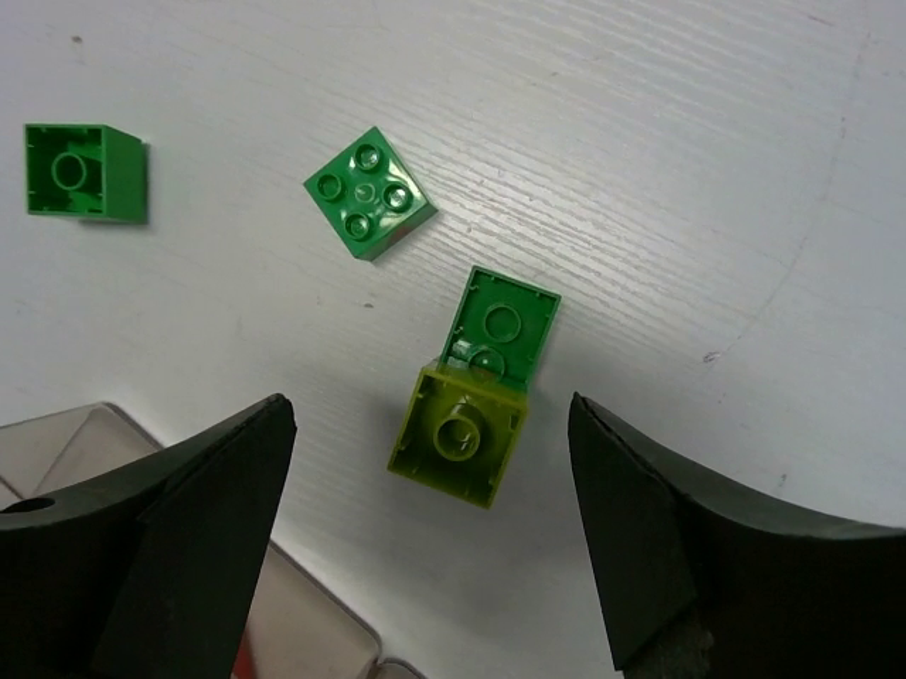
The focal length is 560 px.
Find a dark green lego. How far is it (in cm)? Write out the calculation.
Position in the image: (463, 418)
Edges: (408, 411), (510, 452)
Apparent size = √((510 − 408)² + (452 − 411)²) = 110 px
Actual size ≈ 3.1 cm
Depth = focal length × actual size ÷ apparent size = 560 × 3.1 ÷ 110 = 15.8 cm
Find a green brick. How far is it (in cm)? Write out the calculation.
Position in the image: (365, 191)
Edges: (331, 224), (405, 169)
Apparent size = √((405 − 331)² + (224 − 169)²) = 92 px
Actual size ≈ 3.1 cm
Depth = focal length × actual size ÷ apparent size = 560 × 3.1 ÷ 92 = 18.9 cm
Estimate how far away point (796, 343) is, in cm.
18.9
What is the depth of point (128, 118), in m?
0.211
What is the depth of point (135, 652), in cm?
7.7
